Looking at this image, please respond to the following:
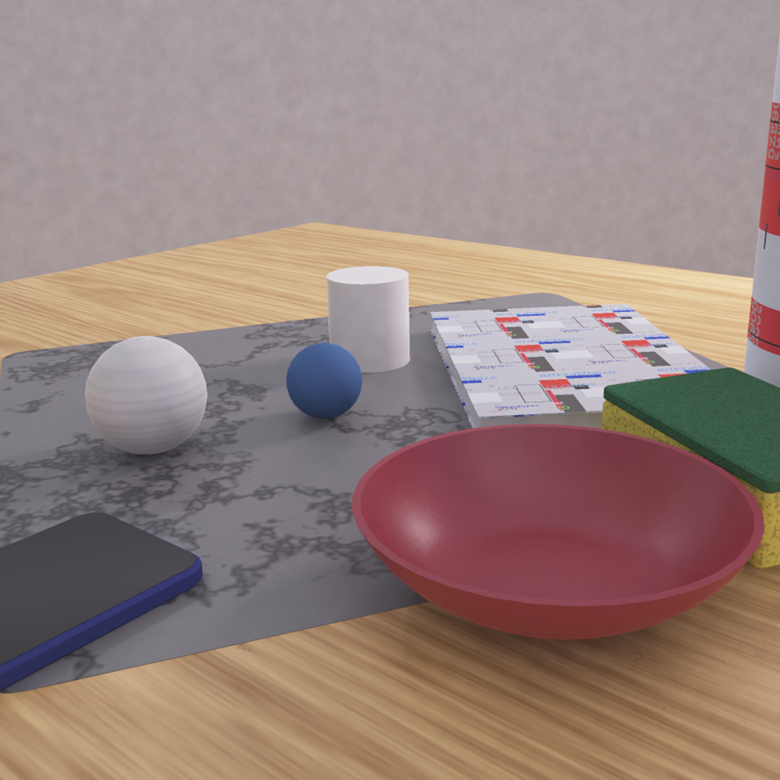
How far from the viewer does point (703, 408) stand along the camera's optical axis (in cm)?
39.5

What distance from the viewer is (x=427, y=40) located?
10.765 feet

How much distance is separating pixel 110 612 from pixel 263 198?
3.146 meters

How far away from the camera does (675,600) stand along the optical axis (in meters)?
0.268

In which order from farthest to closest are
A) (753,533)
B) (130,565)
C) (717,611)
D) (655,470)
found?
(655,470), (130,565), (717,611), (753,533)

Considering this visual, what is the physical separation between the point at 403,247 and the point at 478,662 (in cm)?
68.9

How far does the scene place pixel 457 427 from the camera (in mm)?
481

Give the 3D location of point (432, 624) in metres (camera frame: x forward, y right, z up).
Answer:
(0.315, 0.014, -0.078)

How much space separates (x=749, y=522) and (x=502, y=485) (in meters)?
0.102

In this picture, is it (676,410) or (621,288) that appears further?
(621,288)

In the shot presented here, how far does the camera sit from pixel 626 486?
370mm

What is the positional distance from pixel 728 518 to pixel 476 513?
0.095 metres

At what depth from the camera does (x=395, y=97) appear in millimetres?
3323

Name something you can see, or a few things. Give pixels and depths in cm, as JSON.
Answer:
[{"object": "ball", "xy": [146, 395], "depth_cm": 42.5}, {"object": "cylinder", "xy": [370, 315], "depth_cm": 55.7}]

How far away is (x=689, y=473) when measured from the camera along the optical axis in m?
0.354

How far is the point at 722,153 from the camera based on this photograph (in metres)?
3.630

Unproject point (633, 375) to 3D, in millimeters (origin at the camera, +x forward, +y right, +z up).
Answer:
(510, 132, 8)

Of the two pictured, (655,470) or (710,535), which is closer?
(710,535)
